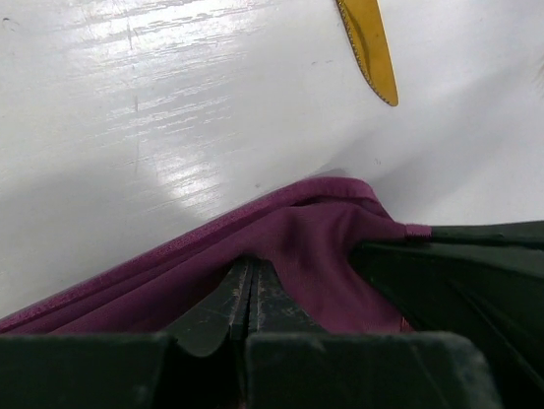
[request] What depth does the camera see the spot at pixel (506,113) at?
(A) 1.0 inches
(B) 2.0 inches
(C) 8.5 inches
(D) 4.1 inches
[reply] C
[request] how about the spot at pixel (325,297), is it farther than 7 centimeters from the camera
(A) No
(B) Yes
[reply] B
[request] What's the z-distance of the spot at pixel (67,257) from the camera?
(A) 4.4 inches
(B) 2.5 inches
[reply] A
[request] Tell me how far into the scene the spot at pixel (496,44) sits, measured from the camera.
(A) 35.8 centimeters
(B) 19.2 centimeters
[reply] B
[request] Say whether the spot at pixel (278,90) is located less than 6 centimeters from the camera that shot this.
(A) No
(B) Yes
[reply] A
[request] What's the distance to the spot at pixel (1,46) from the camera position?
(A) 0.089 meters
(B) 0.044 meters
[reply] A
